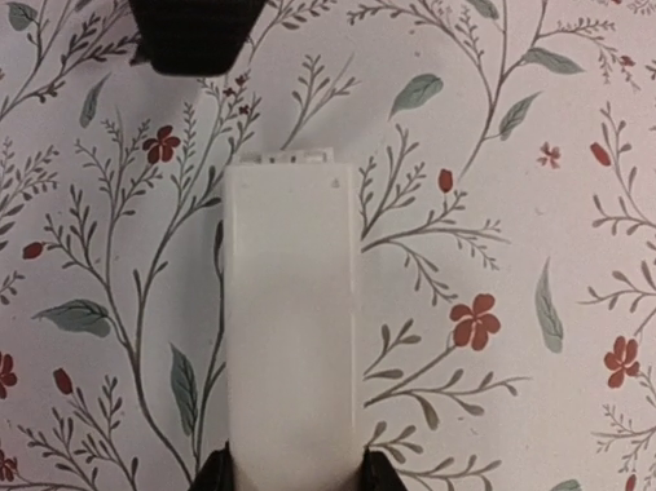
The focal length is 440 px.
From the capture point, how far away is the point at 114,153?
14.5 centimetres

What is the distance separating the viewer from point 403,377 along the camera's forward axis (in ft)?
0.43

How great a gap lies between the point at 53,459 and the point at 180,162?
11.5 centimetres

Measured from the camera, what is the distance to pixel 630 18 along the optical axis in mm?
170

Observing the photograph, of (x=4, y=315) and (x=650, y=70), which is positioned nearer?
(x=4, y=315)

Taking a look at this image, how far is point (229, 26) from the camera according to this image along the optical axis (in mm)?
70

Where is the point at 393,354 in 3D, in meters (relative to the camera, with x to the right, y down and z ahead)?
(0.021, 0.034, 0.133)

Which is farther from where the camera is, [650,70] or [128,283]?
[650,70]

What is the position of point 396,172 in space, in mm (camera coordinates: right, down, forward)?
(23, -24, 146)

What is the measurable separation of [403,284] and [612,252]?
84 mm

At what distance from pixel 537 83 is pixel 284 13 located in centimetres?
10.5

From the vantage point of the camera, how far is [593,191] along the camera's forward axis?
14.7 cm

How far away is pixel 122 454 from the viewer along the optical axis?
12.2 cm

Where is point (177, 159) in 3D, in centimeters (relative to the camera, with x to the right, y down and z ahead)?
(-5.2, -3.0, 14.5)

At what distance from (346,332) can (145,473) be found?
0.296ft

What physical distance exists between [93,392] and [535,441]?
5.83 inches

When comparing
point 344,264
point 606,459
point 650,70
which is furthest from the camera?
point 650,70

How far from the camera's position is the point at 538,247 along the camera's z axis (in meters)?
0.14

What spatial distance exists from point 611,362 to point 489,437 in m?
0.05

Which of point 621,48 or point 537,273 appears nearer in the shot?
point 537,273

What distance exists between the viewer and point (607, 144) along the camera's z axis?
0.499 ft

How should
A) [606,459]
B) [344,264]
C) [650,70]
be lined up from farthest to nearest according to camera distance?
[650,70], [606,459], [344,264]

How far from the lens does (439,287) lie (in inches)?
5.43
